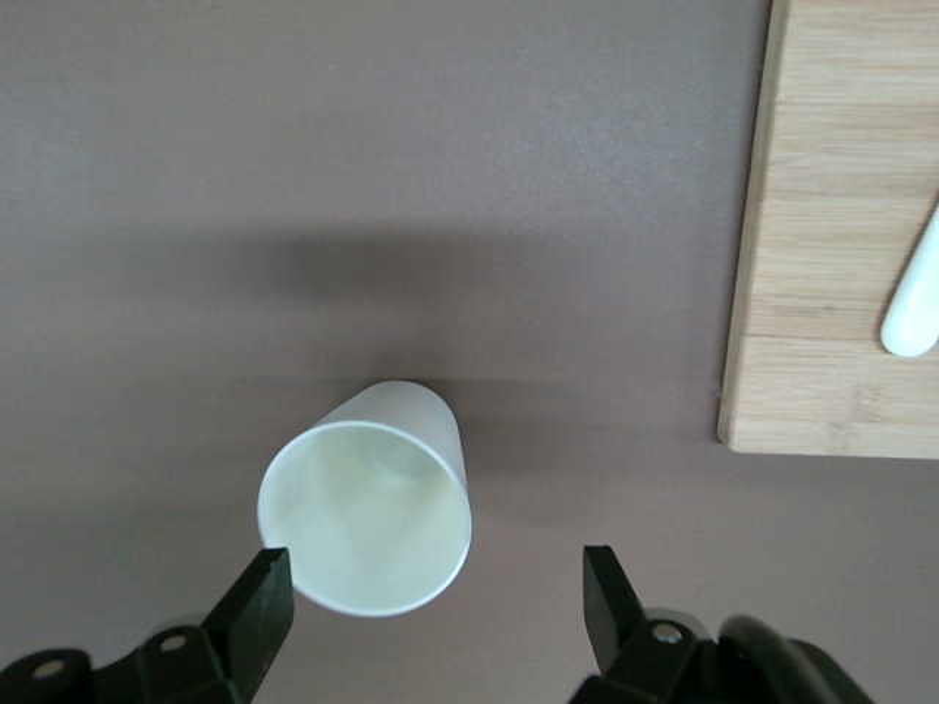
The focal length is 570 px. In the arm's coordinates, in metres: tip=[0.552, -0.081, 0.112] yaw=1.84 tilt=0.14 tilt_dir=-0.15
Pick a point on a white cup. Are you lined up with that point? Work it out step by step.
White cup: pixel (363, 499)
Spot straight below the gripper: (461, 421)
Gap right in the picture ~ -0.044 m
Gap up in the picture ~ -0.028 m
Picture right, in the arm's axes = (cos(yaw), sin(yaw)) = (cos(1.84), sin(1.84)) = (-0.266, 0.964)
Picture up, in the arm's axes = (-sin(yaw), cos(yaw)) = (-0.964, -0.266)
Move = gap right * picture right + gap up * picture up = -0.044 * (-0.266, 0.964) + (-0.028) * (-0.964, -0.266) = (0.039, -0.035) m
Target = tip + move = (0.552, -0.081) + (0.039, -0.035) = (0.591, -0.116) m
Length of the move = sqrt(0.039**2 + (-0.035)**2) = 0.052 m
Lined up (within 0.02 m)? 0.052 >= 0.02, so no
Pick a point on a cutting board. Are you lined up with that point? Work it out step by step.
Cutting board: pixel (842, 191)
Spot straight below the gripper: (461, 421)
Gap right in the picture ~ 0.158 m
Gap up in the picture ~ 0.104 m
Picture right, in the arm's axes = (cos(yaw), sin(yaw)) = (cos(1.84), sin(1.84)) = (-0.266, 0.964)
Picture up, in the arm's axes = (-sin(yaw), cos(yaw)) = (-0.964, -0.266)
Move = gap right * picture right + gap up * picture up = 0.158 * (-0.266, 0.964) + 0.104 * (-0.964, -0.266) = (-0.142, 0.125) m
Target = tip + move = (0.552, -0.081) + (-0.142, 0.125) = (0.410, 0.044) m
Length of the move = sqrt((-0.142)**2 + 0.125**2) = 0.189 m
Lined up (within 0.02 m)? 0.189 >= 0.02, so no
